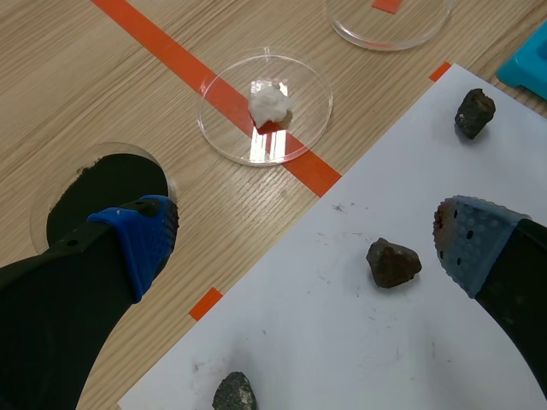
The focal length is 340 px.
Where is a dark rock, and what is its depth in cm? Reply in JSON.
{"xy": [394, 262], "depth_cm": 16.7}
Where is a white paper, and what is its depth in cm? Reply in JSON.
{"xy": [320, 339], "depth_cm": 17.6}
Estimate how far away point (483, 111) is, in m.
0.19
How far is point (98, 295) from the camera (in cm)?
8.0
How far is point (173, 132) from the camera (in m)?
0.23
